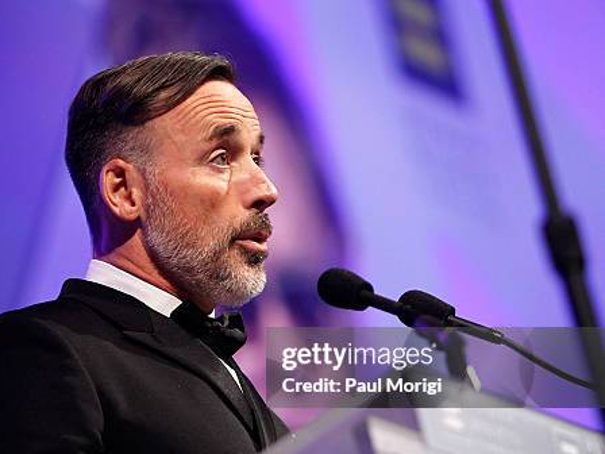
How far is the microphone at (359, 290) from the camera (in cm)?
383.2
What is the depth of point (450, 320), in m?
3.764
